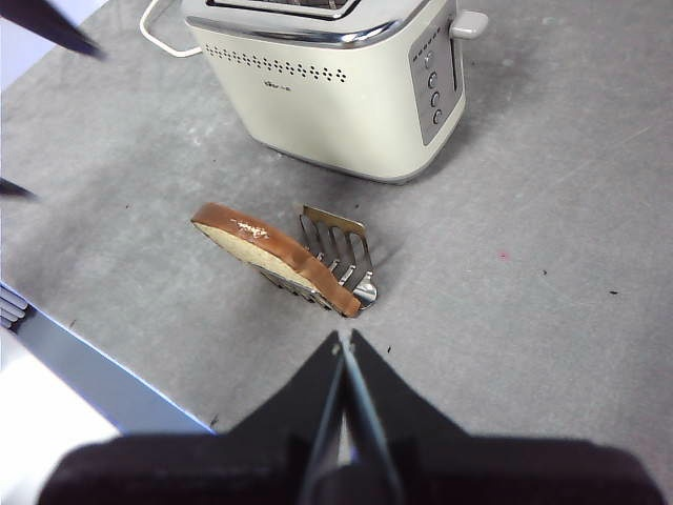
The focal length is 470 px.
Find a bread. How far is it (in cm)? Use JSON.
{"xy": [256, 242], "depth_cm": 31.5}
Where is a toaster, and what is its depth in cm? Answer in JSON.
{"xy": [349, 86], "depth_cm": 39.0}
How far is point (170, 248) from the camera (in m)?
0.53
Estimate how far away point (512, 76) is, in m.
0.54
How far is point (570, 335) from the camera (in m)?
0.37
